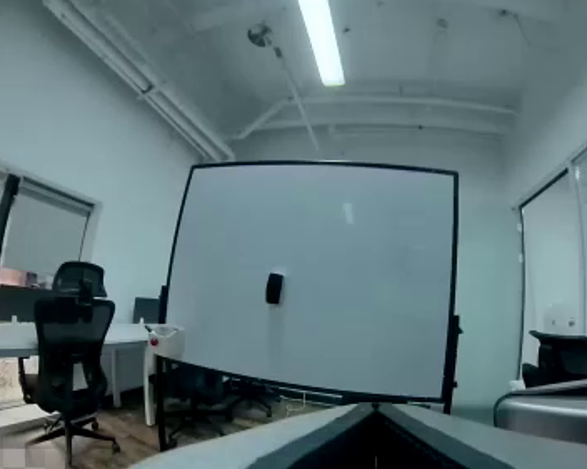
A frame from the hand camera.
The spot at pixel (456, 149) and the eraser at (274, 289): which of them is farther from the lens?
The spot at pixel (456, 149)
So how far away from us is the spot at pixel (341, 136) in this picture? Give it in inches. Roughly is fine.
121 inches
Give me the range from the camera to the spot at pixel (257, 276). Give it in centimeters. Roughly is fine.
98 centimeters
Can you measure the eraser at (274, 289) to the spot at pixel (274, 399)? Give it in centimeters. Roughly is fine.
222 centimeters
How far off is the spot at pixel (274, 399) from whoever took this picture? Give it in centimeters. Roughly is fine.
246 centimeters
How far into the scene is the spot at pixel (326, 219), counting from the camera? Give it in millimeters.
957 millimeters
